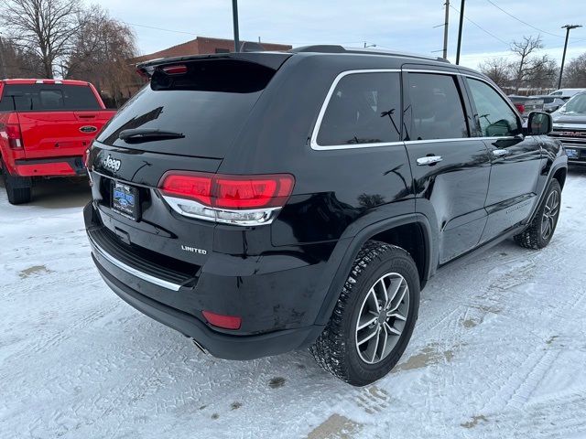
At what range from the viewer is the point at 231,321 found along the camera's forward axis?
6.57 feet

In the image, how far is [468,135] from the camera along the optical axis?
3.26 m

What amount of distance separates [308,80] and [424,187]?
3.29 feet

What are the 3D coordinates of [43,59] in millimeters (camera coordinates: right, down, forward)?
(-17025, -10902, 30422)

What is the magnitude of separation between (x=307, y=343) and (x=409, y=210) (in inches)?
37.7

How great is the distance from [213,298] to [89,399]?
112 cm

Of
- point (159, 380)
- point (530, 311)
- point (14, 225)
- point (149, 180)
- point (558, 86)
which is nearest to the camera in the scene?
point (149, 180)

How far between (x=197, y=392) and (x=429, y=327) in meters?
1.68

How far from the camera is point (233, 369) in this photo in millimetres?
2752

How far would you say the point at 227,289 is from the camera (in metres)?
1.94

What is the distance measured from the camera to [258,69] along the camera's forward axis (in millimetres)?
2234

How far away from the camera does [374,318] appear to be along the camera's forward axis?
2.53 m

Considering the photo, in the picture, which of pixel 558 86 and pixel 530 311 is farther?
pixel 558 86

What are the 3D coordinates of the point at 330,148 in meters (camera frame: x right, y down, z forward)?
(0.19, -0.35, 2.19)

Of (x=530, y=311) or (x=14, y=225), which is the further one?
(x=14, y=225)

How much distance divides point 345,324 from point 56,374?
177 centimetres

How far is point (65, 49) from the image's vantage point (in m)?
31.1

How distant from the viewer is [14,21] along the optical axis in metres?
29.6

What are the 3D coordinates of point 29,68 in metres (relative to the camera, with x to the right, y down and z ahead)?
(-18.02, -10.37, 30.52)

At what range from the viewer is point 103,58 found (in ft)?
106

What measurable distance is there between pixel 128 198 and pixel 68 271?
227 cm

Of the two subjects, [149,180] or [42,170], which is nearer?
[149,180]

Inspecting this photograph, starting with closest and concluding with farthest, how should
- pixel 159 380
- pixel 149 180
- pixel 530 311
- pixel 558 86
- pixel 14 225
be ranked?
1. pixel 149 180
2. pixel 159 380
3. pixel 530 311
4. pixel 14 225
5. pixel 558 86
